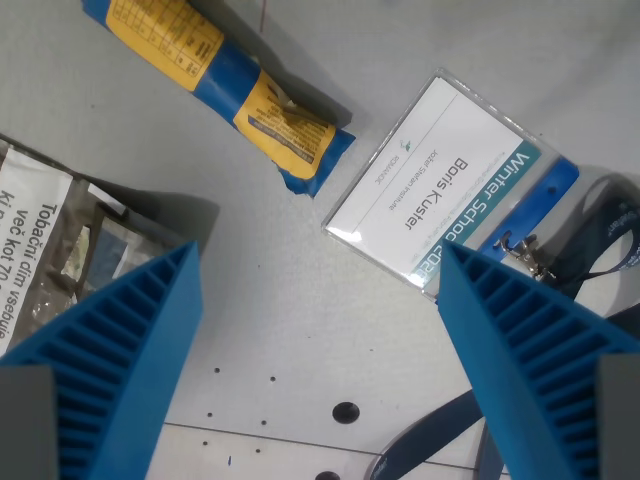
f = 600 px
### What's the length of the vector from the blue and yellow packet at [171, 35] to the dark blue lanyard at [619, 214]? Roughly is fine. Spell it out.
Twenty-four centimetres

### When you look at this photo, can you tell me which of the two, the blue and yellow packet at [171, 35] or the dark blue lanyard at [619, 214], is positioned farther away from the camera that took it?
The dark blue lanyard

